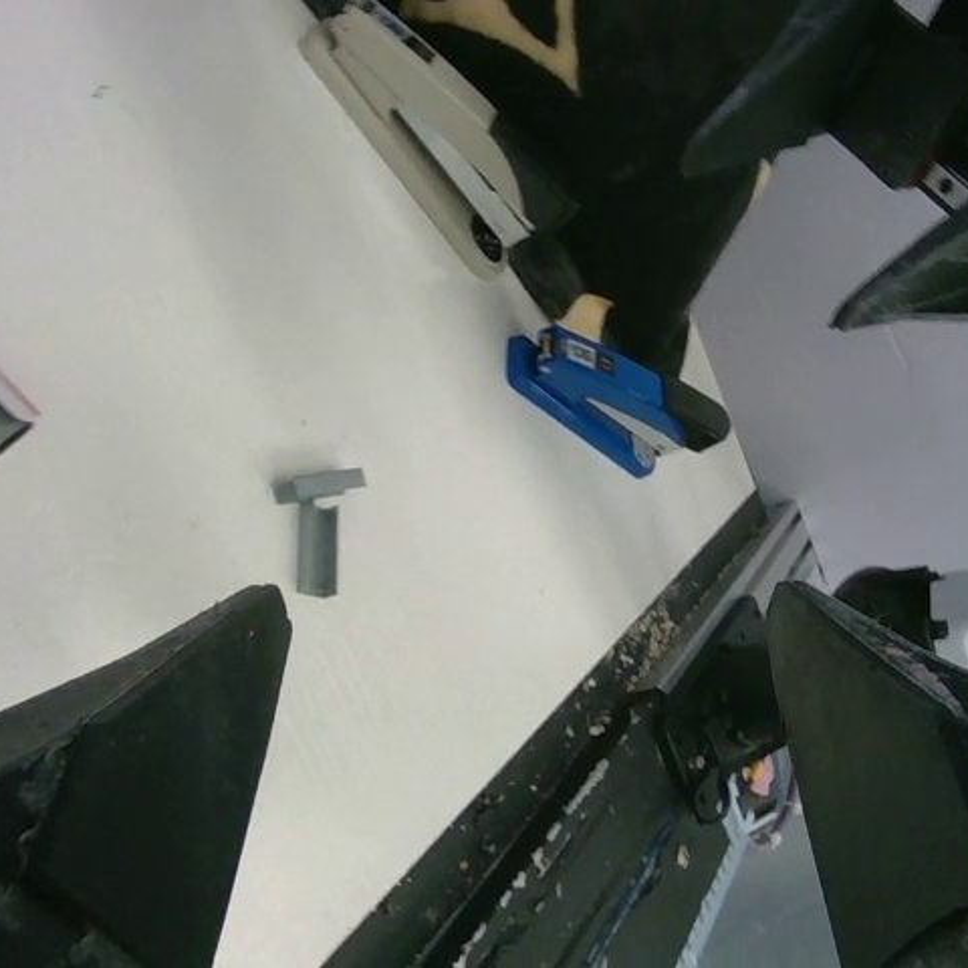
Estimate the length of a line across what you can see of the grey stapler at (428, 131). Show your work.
Actual size: about 5.8 cm
Opposite edges: (388, 165), (478, 91)
Size in pixels = sqrt((478 - 388)^2 + (165 - 91)^2) = 117 px
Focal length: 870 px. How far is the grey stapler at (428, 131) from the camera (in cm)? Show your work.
Distance from the camera = focal length * actual size / size in pixels = 870 * 5.8 / 117 = 43.1 cm
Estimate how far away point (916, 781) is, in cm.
9.0
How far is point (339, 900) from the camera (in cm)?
30.1
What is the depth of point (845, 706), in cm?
11.0
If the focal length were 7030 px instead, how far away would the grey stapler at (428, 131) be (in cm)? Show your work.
Distance from the camera = focal length * actual size / size in pixels = 7030 * 5.8 / 117 = 348.5 cm
